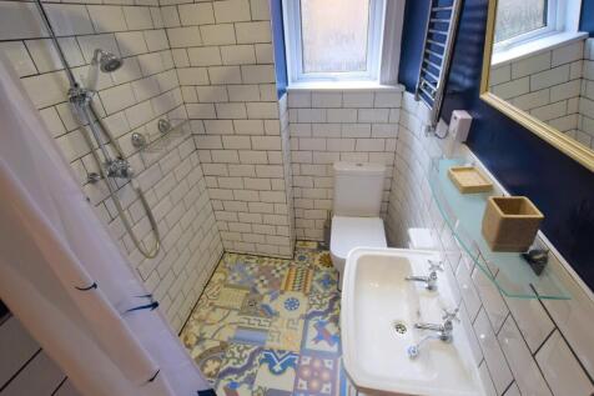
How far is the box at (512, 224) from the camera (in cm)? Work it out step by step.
Edge pixels: (482, 218), (544, 218)
Actual span: about 15.2 cm
Span in the image = 544 - 482 = 62 px
Focal length: about 250 px
Depth = focal length * actual span / span in the image = 250 * 15.2 / 62 = 61.3 cm
